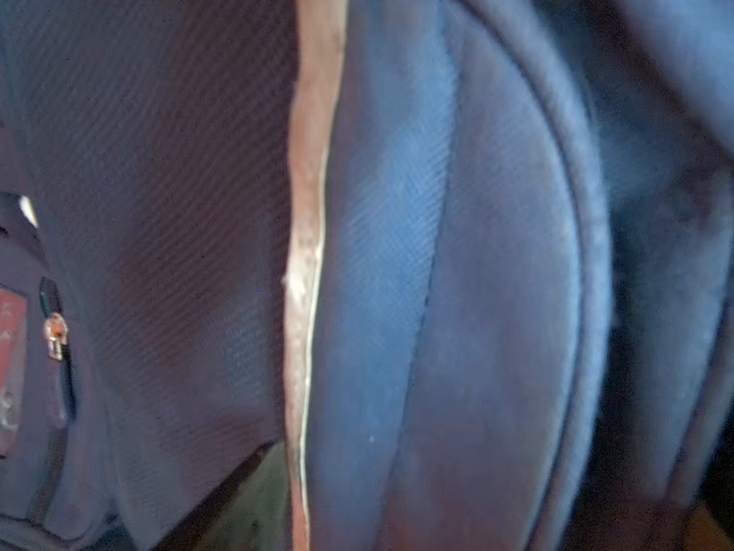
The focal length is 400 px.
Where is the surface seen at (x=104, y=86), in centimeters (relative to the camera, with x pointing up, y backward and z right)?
(4.1, -10.2, -5.8)

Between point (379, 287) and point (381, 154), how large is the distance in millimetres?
23

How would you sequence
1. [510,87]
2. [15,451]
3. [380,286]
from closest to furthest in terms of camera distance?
[510,87] < [380,286] < [15,451]

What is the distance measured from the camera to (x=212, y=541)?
0.271 ft

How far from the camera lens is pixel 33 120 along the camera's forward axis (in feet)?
0.382

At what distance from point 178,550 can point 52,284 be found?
192 millimetres

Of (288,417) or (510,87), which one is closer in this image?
(510,87)

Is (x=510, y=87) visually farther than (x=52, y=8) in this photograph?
No

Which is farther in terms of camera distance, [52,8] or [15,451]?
[15,451]

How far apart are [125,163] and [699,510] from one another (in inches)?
5.48

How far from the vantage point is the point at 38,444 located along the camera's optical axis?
9.11 inches

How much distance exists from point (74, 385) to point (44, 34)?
0.173 metres

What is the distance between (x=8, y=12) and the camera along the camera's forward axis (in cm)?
10.0

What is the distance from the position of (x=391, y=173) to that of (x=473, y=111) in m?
0.016

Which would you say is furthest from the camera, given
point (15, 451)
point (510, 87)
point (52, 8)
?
point (15, 451)

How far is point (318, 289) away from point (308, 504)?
49 mm

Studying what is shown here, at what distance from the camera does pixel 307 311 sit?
83 millimetres

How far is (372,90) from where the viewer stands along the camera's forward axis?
62 mm

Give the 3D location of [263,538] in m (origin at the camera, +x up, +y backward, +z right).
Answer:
(-0.054, -0.102, -0.021)

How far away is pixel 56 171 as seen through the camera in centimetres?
12.3

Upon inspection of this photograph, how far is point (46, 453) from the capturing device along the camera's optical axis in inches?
9.09

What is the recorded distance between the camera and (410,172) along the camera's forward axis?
0.066 m

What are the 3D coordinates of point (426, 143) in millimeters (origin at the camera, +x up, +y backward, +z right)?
(20, -63, 10)
